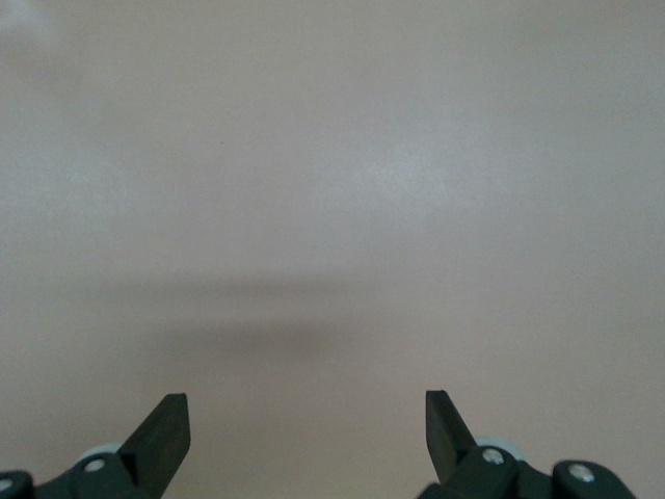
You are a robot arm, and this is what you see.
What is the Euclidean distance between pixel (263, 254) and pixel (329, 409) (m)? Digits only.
0.260
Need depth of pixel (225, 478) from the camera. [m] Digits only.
0.633
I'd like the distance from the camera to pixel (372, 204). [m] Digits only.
0.593
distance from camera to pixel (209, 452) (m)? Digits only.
0.631
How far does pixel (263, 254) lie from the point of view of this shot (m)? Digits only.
0.603
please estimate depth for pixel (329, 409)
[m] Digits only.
0.621
